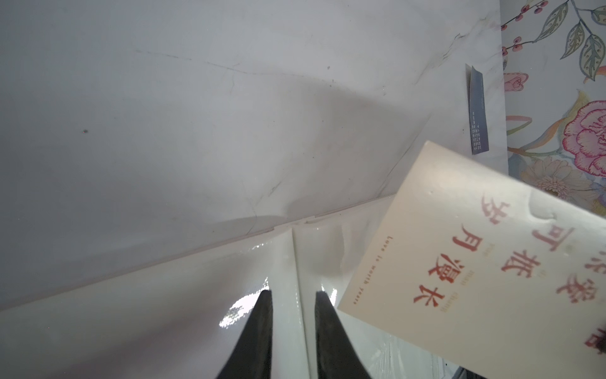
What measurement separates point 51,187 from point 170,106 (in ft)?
0.181

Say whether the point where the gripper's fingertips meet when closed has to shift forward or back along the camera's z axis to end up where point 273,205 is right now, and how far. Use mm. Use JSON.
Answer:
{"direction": "forward", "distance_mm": 44}

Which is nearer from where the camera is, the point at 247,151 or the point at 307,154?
the point at 247,151

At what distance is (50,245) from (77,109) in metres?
0.052

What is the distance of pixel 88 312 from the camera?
0.083 metres

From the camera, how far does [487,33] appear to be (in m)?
0.450

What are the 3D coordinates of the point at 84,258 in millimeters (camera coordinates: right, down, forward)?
(-90, 29, 89)

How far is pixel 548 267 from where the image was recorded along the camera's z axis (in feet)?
0.308

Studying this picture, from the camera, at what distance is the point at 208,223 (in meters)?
0.117

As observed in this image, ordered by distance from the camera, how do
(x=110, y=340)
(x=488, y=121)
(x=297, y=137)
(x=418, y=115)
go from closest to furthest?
(x=110, y=340)
(x=297, y=137)
(x=418, y=115)
(x=488, y=121)

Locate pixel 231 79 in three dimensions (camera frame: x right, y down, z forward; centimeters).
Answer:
(-4.0, -5.8, 12.5)

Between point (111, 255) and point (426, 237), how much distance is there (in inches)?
5.63

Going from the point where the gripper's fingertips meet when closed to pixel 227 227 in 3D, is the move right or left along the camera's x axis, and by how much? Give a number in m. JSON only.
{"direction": "left", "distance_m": 0.042}

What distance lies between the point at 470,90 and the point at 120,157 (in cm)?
49.3

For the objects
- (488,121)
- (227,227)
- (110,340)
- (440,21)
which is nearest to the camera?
(110,340)

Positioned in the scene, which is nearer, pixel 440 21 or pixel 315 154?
pixel 315 154

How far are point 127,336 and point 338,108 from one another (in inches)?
7.10

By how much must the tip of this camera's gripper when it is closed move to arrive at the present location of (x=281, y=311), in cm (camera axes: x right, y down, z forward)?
(-1.2, 2.2, 3.6)

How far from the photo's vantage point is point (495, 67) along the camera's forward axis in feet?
1.564

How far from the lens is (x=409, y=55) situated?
0.252m

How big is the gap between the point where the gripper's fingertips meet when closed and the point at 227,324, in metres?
0.046

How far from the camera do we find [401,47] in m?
0.240

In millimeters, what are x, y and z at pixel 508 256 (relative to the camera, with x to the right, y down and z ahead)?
(94, 30, 96)

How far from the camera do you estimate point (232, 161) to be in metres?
0.124

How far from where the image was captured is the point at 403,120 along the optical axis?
0.785ft

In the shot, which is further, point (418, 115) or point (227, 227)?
point (418, 115)

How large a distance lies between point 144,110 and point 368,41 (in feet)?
0.653
